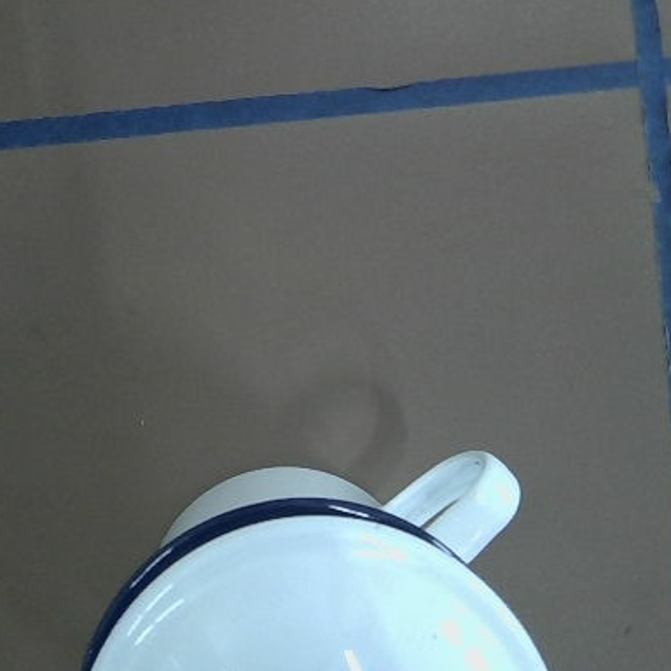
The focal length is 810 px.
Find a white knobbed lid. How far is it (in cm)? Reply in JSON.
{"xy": [322, 645], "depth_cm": 17.0}
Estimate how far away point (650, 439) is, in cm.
29.5
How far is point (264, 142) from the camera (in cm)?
28.9
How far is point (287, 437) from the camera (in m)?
0.291
